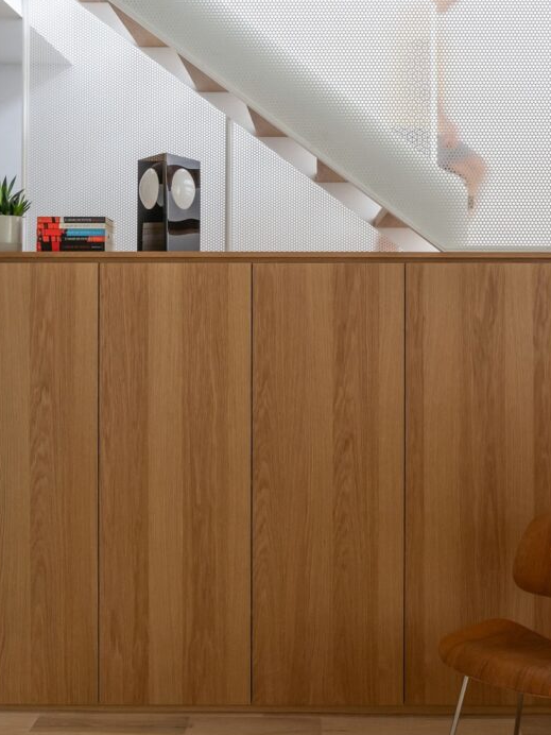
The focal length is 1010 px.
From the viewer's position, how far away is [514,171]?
146 inches

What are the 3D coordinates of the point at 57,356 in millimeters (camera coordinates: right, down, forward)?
(-781, -41, 3677)

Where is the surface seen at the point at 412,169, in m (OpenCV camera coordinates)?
(0.51, -0.74, 3.72)

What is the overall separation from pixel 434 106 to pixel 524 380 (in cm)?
108

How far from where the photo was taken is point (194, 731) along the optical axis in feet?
11.7

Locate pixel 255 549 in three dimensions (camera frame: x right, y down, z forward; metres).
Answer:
(-0.07, 0.65, 3.66)

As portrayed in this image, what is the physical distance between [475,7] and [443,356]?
131 centimetres

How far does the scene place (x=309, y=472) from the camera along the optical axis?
3.63 meters

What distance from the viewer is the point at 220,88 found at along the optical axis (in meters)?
3.76

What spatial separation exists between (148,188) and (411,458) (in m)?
1.38

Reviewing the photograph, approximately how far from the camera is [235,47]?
3736 mm

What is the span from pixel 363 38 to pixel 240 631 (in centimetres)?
223

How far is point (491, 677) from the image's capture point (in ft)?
9.54

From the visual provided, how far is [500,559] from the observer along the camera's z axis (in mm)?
3596

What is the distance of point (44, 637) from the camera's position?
12.2ft

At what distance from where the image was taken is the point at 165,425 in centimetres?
366

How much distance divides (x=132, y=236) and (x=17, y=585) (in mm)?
1347

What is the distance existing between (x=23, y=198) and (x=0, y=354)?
0.62 metres
